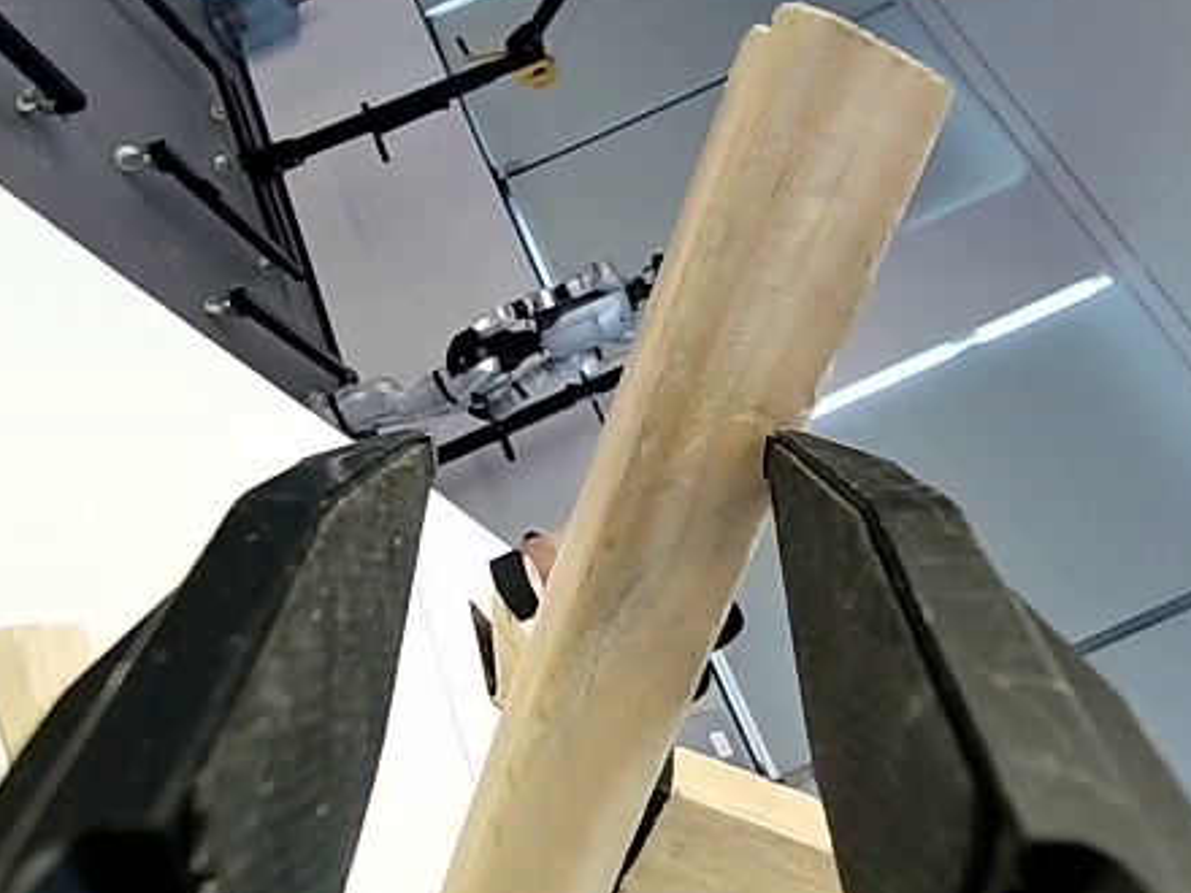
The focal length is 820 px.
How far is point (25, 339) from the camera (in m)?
0.391
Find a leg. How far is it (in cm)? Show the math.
Location: (702, 466)
Edge pixels: (588, 477), (751, 548)
Size in pixels = √((751 - 588)² + (548 - 477)²) = 178 px
Physical size ≈ 2.3 cm
Distance = focal length · physical size / size in pixels = 820 · 2.3 / 178 = 10.6 cm
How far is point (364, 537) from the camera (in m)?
0.080
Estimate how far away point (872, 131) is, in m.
0.099
